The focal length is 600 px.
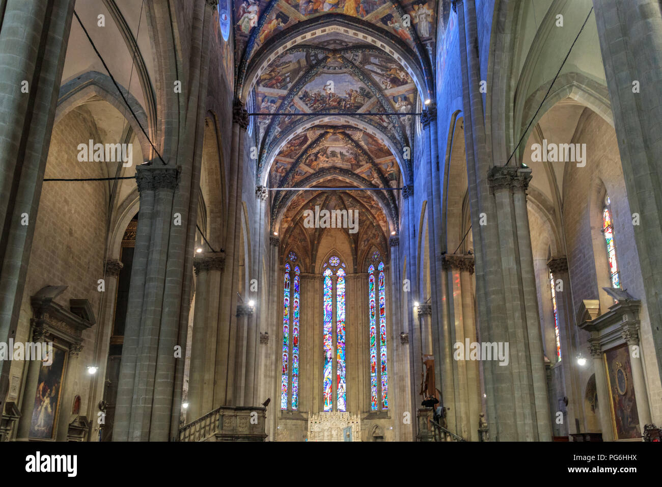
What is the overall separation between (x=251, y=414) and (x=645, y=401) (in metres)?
9.16

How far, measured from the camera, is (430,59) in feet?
67.3

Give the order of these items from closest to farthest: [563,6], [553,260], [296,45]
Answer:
[563,6] → [553,260] → [296,45]

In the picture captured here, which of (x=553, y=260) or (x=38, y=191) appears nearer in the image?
(x=38, y=191)

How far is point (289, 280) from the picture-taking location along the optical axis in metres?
36.8

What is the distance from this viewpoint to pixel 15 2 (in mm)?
6336

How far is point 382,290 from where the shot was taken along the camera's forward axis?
36.4 m

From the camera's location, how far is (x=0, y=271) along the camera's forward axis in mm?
5961

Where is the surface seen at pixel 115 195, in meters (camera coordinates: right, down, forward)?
(-6.93, -1.55, 19.34)

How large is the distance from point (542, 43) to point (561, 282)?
8441 mm

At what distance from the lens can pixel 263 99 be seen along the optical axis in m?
24.9

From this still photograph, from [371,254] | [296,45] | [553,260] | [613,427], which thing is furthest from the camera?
[371,254]

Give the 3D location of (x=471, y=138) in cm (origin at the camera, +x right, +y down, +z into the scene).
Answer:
(306, -229, 1315)

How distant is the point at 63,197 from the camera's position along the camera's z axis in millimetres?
16484

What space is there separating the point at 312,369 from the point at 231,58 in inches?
825

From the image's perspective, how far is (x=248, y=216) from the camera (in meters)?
24.1

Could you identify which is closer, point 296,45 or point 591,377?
point 591,377

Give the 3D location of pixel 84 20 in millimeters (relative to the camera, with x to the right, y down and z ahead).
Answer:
(-5181, -4699, 12664)

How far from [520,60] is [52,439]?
1485 centimetres

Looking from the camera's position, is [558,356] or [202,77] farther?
[558,356]

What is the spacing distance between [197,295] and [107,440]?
6.67m

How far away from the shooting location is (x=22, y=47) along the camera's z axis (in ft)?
20.5

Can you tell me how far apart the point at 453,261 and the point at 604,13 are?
11.2 m
